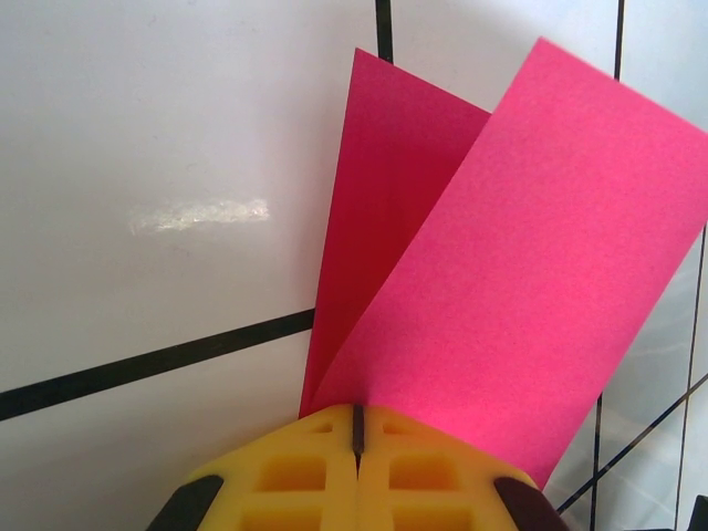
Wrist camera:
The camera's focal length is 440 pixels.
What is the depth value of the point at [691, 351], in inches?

8.9 inches.

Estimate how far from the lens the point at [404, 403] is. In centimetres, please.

10.1 centimetres.

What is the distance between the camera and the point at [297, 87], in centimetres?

7.8 centimetres.

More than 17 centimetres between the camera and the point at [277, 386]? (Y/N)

N.

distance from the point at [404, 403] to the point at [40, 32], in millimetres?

92 millimetres.

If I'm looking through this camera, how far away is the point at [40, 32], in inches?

2.2 inches.

